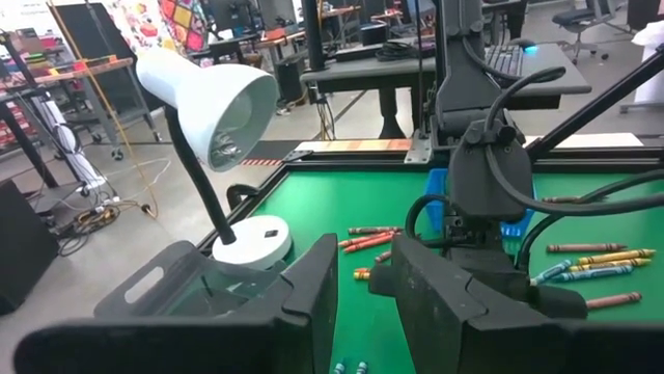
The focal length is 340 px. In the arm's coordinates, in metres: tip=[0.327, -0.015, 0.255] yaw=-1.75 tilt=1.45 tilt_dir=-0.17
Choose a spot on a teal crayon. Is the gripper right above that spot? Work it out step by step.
Teal crayon: at (616, 270)
Spot straight below the gripper: below the picture
Gap right in the picture ≈ 0.295 m
Gap up in the picture ≈ 0.219 m
Picture right, in the arm's axes = (cos(yaw), sin(yaw)) = (cos(-1.75), sin(-1.75)) = (-0.178, -0.984)
Picture up, in the arm's axes = (-sin(yaw), cos(yaw)) = (0.984, -0.178)
Move = gap right * picture right + gap up * picture up = 0.295 * (-0.178, -0.984) + 0.219 * (0.984, -0.178) = (0.163, -0.329) m
New position = tip + move = (0.327, -0.015) + (0.163, -0.329) = (0.490, -0.344) m
Distance to move = sqrt(0.163^2 + (-0.329)^2) = 0.367 m
Lined up (within 0.02 m)? 0.367 >= 0.02, so no
